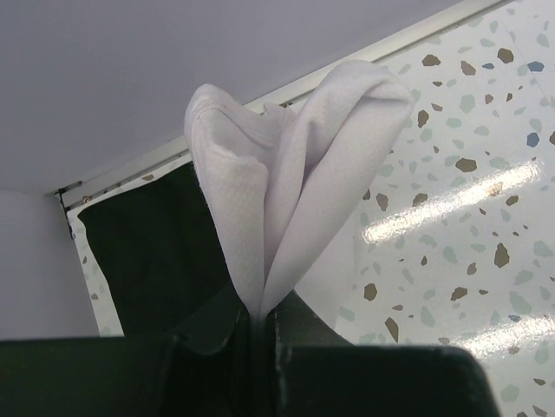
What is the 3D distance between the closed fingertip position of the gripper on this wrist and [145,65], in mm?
253

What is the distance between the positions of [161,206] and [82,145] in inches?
4.75

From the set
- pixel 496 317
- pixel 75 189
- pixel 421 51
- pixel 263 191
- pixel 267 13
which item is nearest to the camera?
pixel 263 191

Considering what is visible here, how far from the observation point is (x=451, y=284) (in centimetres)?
35.7

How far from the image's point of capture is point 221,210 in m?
0.093

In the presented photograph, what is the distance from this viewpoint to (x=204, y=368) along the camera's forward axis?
0.044 metres

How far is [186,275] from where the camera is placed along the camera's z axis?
1.246 ft

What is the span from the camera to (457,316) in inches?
13.88

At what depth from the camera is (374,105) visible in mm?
94

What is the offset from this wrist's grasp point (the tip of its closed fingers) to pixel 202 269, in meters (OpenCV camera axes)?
(-0.082, 0.041, 0.230)

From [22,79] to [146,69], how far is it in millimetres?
97

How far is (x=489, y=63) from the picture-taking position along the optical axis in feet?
1.222

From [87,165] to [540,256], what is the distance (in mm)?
545

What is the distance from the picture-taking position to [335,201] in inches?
3.72

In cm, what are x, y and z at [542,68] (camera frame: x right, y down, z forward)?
(28.0, -15.4, 36.1)

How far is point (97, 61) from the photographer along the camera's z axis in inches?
11.08

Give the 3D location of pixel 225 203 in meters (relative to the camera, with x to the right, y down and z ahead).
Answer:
(-0.016, -0.002, 0.092)

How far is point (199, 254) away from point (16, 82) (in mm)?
224

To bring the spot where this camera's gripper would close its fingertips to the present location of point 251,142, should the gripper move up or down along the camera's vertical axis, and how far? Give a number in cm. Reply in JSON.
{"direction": "up", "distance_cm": 4.7}

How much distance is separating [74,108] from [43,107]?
0.082 feet

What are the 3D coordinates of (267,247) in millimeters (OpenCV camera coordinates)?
(-5, 11, 100)

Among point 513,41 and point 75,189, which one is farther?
point 75,189

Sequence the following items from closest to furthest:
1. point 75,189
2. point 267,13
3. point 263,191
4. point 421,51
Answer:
point 263,191 → point 267,13 → point 421,51 → point 75,189

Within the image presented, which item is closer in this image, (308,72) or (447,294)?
(447,294)

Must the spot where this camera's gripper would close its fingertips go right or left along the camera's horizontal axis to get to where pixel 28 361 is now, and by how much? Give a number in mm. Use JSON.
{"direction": "left", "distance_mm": 16}

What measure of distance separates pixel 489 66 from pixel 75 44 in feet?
1.338

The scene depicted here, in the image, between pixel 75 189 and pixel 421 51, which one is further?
pixel 75 189
